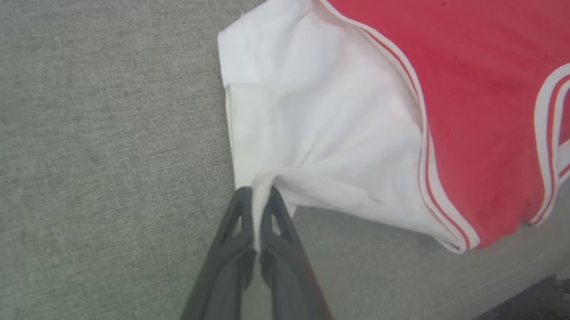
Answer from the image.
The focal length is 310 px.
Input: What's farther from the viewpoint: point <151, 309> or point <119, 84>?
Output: point <119, 84>
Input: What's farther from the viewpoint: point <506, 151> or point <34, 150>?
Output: point <506, 151>
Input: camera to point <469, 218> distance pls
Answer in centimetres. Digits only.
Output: 15.9
